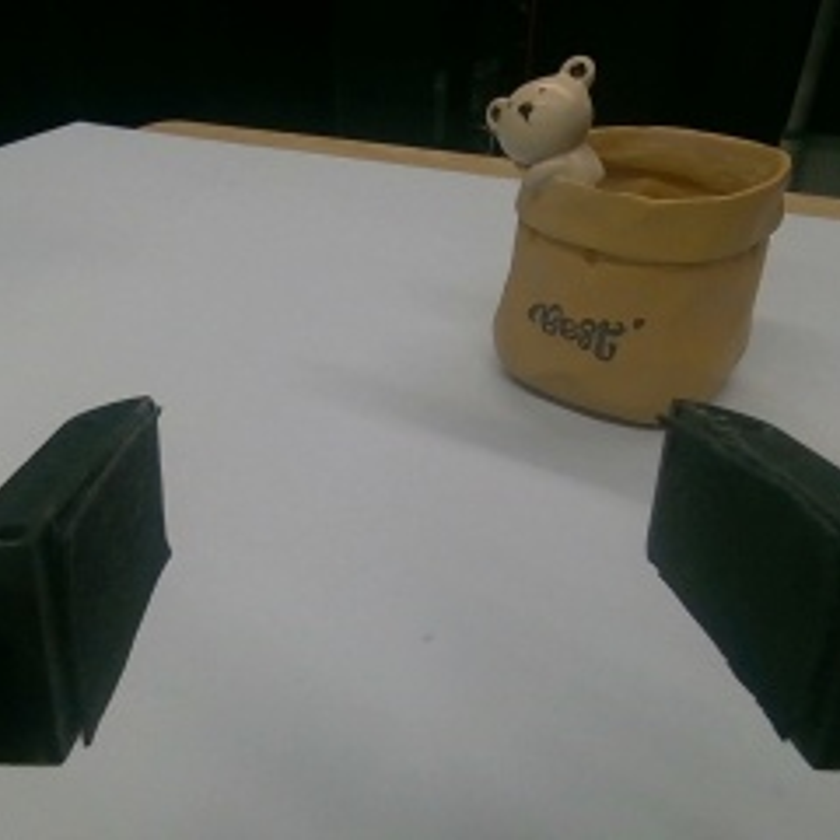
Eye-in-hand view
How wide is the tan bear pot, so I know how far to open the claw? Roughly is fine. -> 7cm.
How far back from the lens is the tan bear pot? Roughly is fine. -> 21cm.
